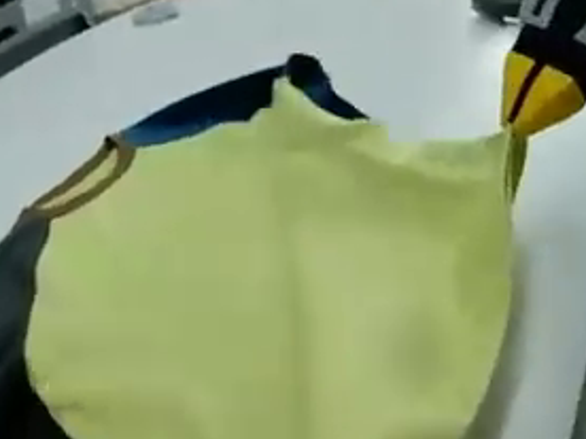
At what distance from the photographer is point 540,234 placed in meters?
0.296

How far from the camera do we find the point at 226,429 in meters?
0.203

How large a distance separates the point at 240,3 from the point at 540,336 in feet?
3.170

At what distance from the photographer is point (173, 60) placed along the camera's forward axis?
0.670 m

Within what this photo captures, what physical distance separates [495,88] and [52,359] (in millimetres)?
528

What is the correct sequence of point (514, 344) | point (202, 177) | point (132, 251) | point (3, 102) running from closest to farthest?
point (514, 344), point (132, 251), point (202, 177), point (3, 102)

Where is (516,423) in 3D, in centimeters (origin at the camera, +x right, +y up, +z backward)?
(11.6, -9.9, -19.2)

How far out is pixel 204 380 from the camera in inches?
8.94

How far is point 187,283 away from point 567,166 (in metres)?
0.344

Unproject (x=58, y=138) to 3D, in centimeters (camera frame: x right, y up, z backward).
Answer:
(-29.4, 11.5, -51.3)

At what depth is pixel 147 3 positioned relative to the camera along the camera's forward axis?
4.110 ft

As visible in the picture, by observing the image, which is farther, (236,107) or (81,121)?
(81,121)

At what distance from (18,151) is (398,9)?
0.706 m

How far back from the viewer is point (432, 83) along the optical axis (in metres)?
0.504

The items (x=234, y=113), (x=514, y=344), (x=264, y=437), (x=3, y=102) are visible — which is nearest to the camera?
(x=264, y=437)

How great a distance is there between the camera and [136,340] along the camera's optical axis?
0.827 feet

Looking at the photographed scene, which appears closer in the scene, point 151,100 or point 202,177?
point 202,177

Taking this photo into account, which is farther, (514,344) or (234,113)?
(234,113)

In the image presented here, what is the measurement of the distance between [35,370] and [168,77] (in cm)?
48.3

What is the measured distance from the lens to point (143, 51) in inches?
29.55

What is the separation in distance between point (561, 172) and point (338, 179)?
20.8cm

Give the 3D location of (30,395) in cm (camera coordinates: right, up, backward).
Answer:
(-15.6, -9.6, -21.6)

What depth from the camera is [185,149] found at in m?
0.422
